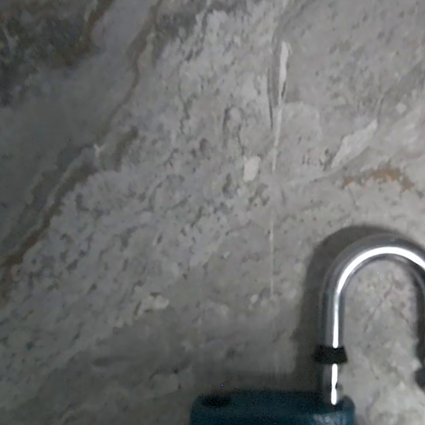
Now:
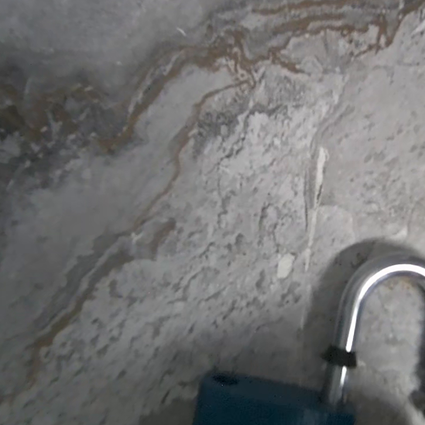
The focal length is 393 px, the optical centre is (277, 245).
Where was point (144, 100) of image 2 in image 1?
[99, 7]
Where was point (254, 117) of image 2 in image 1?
[212, 15]
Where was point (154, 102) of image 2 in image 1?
[110, 8]
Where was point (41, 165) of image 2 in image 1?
[1, 82]
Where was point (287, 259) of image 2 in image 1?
[253, 161]
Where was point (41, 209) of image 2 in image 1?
[3, 127]
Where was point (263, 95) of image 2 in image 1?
out of view
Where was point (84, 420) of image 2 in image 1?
[58, 336]
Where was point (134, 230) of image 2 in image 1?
[97, 142]
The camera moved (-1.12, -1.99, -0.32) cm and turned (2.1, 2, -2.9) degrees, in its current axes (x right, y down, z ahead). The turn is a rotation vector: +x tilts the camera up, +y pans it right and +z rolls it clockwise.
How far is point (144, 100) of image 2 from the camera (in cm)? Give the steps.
Same point in image 1: (99, 7)
Lens distortion: small, but non-square pixels can throw off triangulation
Depth by eye ≈ 10.6 cm
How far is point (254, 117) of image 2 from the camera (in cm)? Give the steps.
Same point in image 1: (212, 15)
Lens distortion: small, but non-square pixels can throw off triangulation
Depth by eye ≈ 10.5 cm
